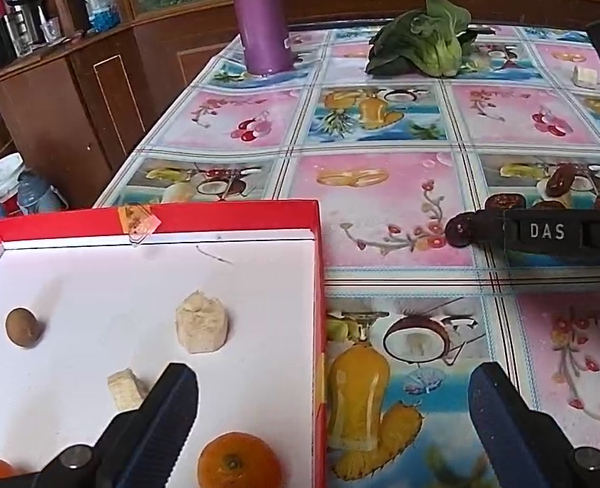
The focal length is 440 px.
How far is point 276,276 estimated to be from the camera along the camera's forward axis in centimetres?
25.6

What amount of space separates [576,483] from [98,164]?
1.678 m

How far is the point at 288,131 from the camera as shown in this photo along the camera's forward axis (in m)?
0.402

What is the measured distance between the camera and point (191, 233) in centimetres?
28.2

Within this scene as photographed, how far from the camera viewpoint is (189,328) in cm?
21.3

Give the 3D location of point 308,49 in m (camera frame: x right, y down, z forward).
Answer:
(0.009, -0.282, 0.590)

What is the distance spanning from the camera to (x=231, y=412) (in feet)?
0.626

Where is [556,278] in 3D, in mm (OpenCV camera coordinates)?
(152, 20, 228)

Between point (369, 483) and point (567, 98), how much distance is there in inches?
17.49

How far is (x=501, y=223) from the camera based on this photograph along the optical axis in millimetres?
173

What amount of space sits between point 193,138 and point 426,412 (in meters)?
0.334

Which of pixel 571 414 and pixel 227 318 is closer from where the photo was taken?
pixel 571 414

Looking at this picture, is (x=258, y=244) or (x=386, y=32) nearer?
(x=258, y=244)

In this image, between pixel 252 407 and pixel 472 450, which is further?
pixel 252 407

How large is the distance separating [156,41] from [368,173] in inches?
50.70

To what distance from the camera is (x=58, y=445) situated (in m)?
0.177

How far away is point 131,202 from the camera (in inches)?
13.15

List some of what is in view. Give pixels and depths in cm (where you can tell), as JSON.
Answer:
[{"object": "leafy green vegetable", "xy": [425, 38], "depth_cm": 42.7}, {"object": "red box", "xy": [315, 357]}]
